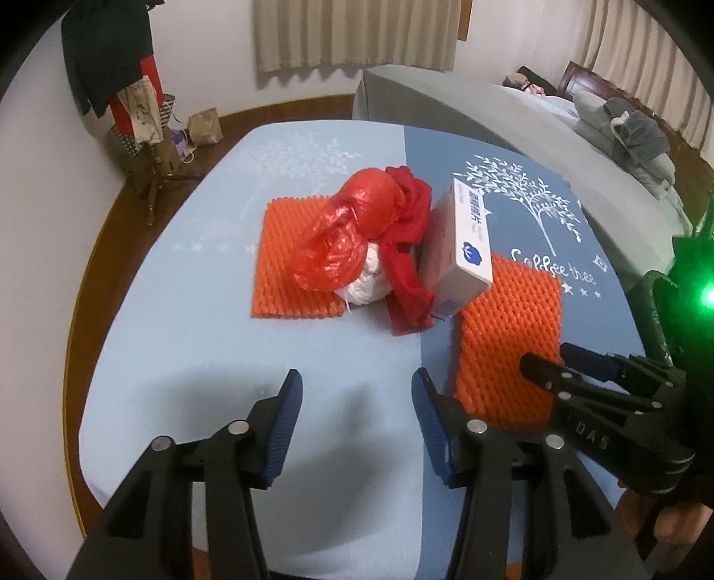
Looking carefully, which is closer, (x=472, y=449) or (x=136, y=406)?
(x=472, y=449)

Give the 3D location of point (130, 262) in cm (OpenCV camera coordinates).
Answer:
(-98.9, -18.1, 87.9)

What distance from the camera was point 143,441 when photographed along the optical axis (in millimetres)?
133

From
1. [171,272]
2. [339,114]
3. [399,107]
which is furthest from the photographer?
[339,114]

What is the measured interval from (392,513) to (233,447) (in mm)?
117

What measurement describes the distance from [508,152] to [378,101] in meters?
1.16

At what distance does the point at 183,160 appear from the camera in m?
1.37

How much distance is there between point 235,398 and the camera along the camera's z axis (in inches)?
6.29

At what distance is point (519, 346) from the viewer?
17.1cm

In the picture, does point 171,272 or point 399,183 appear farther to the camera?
point 171,272

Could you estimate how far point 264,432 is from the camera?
74 mm

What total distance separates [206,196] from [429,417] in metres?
0.33

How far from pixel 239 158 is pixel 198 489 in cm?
39.8

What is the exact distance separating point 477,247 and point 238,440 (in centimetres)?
17.1

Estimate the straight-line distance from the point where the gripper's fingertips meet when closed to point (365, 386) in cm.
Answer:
4.4

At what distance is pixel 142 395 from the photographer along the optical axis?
0.497 feet

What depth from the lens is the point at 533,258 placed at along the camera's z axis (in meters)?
0.24

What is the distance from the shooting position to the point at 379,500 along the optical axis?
0.427 feet

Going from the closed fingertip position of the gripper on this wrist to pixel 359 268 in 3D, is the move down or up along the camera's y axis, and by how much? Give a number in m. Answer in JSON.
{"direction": "up", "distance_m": 0.056}

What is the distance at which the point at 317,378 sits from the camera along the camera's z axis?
17.1cm

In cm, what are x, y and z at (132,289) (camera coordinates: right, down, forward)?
(-22.1, -1.5, 20.2)

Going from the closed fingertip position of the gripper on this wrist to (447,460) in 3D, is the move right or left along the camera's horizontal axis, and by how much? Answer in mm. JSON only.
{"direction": "right", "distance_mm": 26}

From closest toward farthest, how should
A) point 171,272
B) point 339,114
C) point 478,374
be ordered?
point 478,374 → point 171,272 → point 339,114

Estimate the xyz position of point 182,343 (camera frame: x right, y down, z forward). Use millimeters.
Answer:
(-134, 30, 177)

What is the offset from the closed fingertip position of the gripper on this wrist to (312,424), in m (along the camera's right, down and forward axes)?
(-0.027, 0.039, 0.024)

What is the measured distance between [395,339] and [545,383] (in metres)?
0.11

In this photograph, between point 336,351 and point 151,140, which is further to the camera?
point 151,140
